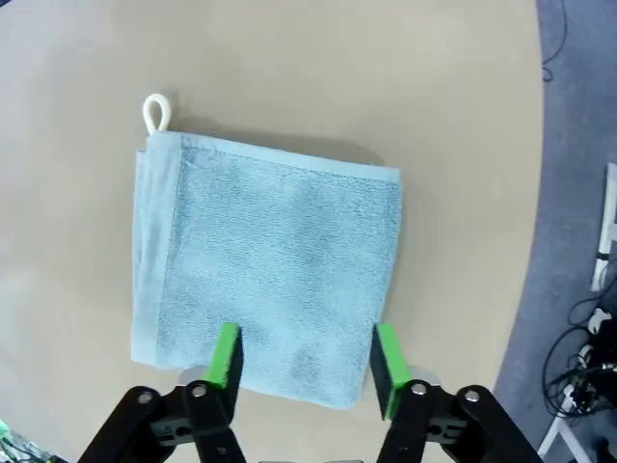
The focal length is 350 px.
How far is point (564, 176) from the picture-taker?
1000 millimetres

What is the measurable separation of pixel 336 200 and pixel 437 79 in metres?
0.11

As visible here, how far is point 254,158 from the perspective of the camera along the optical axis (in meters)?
0.20

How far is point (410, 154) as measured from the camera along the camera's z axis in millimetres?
214

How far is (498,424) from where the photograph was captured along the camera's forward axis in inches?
3.07

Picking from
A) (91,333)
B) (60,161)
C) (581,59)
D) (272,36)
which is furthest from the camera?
(581,59)

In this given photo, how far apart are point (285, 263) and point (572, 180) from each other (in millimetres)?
1259

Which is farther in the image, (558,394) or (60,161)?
(558,394)

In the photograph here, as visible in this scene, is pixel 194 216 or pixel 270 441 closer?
pixel 194 216

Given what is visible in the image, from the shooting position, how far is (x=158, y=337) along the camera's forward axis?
221 mm

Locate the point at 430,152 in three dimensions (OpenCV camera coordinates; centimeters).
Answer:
(7.8, -5.5, 21.2)

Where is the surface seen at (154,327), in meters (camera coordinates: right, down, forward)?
(-0.108, 0.061, 0.221)

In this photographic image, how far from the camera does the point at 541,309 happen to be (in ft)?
3.64

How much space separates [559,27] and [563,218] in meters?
0.72

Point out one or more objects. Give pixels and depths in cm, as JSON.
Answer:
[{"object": "light blue towel", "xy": [270, 265], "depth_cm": 21.8}]

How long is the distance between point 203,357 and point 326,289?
99mm

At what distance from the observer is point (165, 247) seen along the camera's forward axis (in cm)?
22.0

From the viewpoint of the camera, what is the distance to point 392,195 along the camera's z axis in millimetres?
192
